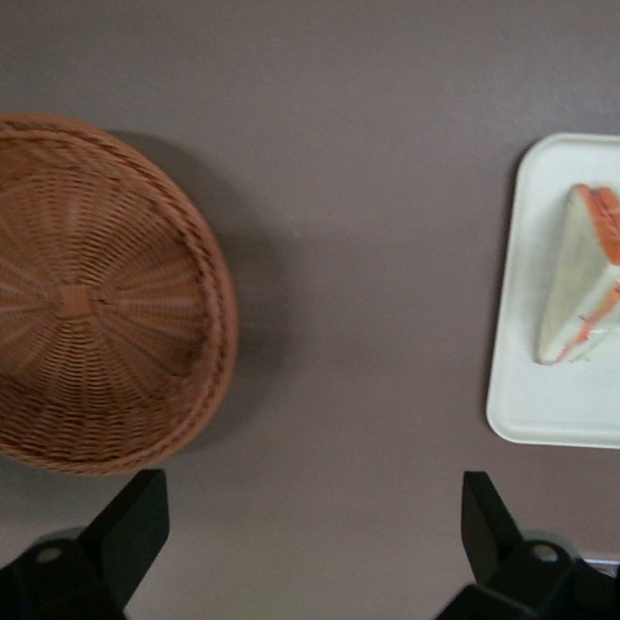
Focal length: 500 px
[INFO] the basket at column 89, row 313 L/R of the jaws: left
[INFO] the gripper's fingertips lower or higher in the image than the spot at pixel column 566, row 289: lower
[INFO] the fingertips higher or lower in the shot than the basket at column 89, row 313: lower
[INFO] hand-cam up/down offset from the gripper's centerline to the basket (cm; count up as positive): +1.0
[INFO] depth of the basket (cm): 43.1
